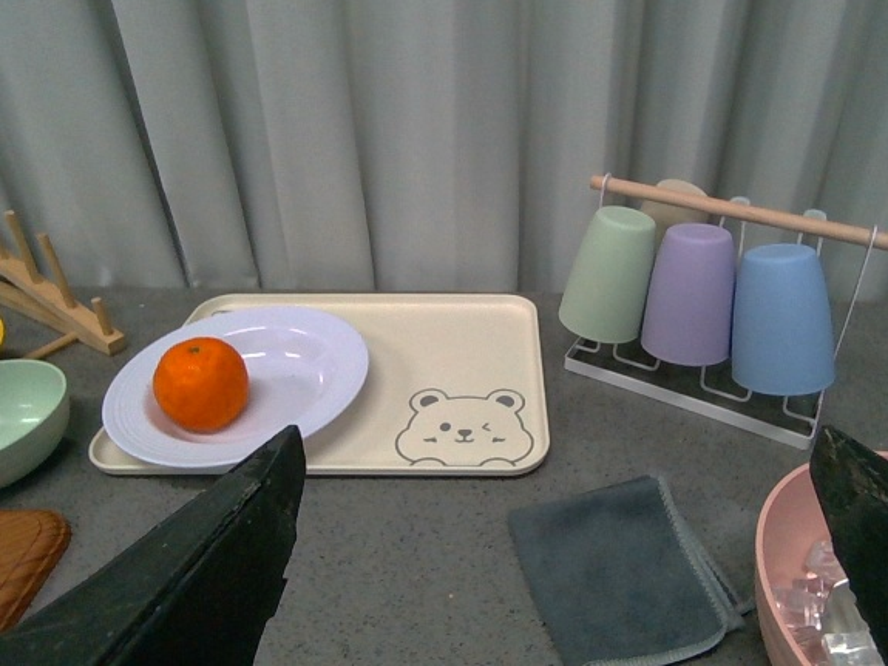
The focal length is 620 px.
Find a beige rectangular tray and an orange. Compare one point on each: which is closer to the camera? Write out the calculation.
Beige rectangular tray: at (454, 357), depth ≈ 64.5 cm
Orange: at (201, 383), depth ≈ 50.9 cm
Depths: 50.9 < 64.5
Answer: orange
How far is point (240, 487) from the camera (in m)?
0.082
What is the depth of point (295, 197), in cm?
70.0
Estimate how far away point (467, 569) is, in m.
0.422
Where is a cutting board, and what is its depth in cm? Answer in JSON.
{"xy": [33, 535], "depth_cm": 43.0}
